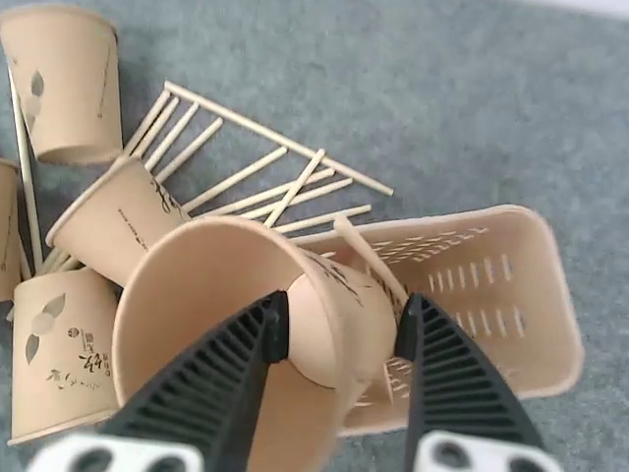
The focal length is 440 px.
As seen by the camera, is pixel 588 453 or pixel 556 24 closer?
pixel 588 453

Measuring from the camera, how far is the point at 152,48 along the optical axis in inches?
13.98

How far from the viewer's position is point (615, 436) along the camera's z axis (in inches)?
12.98

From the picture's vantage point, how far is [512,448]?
0.078m

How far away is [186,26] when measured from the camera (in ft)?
1.190

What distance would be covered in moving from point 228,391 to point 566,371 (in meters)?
0.144

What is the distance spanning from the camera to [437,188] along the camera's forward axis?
0.354 m

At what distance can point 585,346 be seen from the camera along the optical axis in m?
0.341

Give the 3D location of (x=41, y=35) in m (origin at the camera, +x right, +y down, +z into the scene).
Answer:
(-0.178, -0.127, 0.279)

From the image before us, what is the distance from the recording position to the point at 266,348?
0.386 ft

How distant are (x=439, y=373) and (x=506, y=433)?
19 mm

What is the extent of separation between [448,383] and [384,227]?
0.337 feet

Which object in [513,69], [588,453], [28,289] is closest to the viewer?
[28,289]

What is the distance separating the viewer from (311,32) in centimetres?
37.3

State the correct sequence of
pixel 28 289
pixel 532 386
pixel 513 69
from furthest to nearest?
pixel 513 69 > pixel 28 289 > pixel 532 386

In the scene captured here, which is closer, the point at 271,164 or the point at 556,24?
the point at 271,164

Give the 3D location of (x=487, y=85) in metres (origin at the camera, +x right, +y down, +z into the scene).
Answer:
(0.140, -0.130, 0.380)

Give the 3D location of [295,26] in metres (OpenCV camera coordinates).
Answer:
(-0.024, -0.176, 0.373)

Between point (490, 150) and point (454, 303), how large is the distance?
16.0cm

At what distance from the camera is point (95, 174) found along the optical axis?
0.327 m

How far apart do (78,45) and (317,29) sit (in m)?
0.184

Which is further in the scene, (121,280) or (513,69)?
(513,69)

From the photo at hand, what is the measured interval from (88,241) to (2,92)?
0.175 metres
